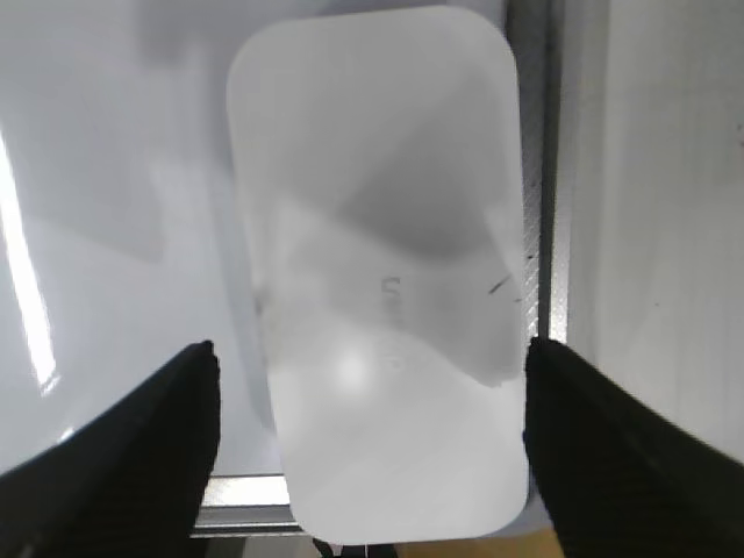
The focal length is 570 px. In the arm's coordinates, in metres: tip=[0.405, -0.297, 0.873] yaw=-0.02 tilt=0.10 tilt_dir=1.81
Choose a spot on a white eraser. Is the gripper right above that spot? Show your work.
White eraser: at (378, 267)
Where the gripper would land: (369, 355)
Error right in the picture ~ 0.002 m
Error up in the picture ~ 0.021 m
Picture right, in the arm's axes = (cos(yaw), sin(yaw)) = (cos(-0.02), sin(-0.02)) = (1.000, -0.020)
Picture up, in the arm's axes = (-sin(yaw), cos(yaw)) = (0.020, 1.000)
Move = error right * picture right + error up * picture up = 0.002 * (1.000, -0.020) + 0.021 * (0.020, 1.000) = (0.002, 0.021) m
New position = tip + move = (0.405, -0.297) + (0.002, 0.021) = (0.407, -0.276) m
Length of the move = sqrt(0.002**2 + 0.021**2) = 0.021 m
Lined up (within 0.02 m)? 0.021 >= 0.02, so no
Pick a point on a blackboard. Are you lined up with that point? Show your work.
Blackboard: at (105, 233)
Where the gripper would land: (369, 355)
Error right in the picture ~ -0.073 m
Error up in the picture ~ 0.018 m
Picture right, in the arm's axes = (cos(yaw), sin(yaw)) = (cos(-0.02), sin(-0.02)) = (1.000, -0.020)
Picture up, in the arm's axes = (-sin(yaw), cos(yaw)) = (0.020, 1.000)
Move = error right * picture right + error up * picture up = -0.073 * (1.000, -0.020) + 0.018 * (0.020, 1.000) = (-0.073, 0.019) m
New position = tip + move = (0.405, -0.297) + (-0.073, 0.019) = (0.332, -0.278) m
Length of the move = sqrt((-0.073)**2 + 0.019**2) = 0.075 m
Lined up (within 0.02 m)? 0.075 >= 0.02, so no
